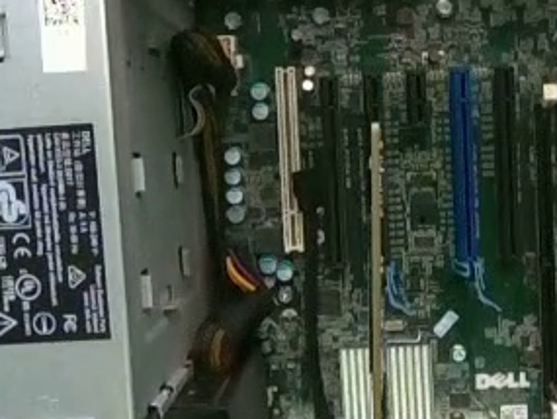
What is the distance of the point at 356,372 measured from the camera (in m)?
0.370

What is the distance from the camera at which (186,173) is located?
0.336m

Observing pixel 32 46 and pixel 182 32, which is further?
pixel 182 32

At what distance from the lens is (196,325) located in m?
0.335

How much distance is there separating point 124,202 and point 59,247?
0.90 inches

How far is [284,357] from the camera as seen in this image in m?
0.377

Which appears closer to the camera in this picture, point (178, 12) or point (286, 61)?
point (178, 12)

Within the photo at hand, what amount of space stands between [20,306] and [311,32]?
7.71 inches

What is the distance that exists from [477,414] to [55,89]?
25.5cm

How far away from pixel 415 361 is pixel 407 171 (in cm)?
9.1

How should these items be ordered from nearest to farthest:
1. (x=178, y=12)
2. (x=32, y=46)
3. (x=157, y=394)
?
1. (x=32, y=46)
2. (x=157, y=394)
3. (x=178, y=12)

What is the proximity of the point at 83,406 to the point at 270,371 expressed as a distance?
15.4 cm

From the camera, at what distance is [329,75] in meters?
0.365

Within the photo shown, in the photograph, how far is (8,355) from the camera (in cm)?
23.6

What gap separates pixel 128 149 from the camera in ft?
0.806

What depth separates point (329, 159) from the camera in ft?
1.181

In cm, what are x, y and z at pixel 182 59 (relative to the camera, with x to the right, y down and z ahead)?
(-3.8, -6.0, 30.9)

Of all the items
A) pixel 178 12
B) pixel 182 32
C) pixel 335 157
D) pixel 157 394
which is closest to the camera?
pixel 157 394

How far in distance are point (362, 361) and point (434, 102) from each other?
5.03 inches

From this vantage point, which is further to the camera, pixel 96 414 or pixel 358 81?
pixel 358 81

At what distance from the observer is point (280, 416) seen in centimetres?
38.0

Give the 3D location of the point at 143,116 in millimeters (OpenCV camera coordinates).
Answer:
(-46, -32, 268)

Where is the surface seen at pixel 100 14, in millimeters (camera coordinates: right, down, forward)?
(-52, -57, 226)
